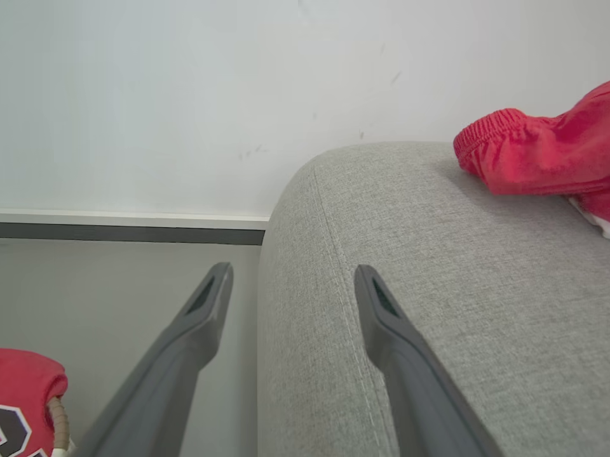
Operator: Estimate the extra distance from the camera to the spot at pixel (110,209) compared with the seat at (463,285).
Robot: 43.6 cm
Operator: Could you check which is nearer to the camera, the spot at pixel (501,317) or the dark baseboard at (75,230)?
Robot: The spot at pixel (501,317)
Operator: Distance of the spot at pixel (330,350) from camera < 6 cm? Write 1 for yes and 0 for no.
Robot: 0
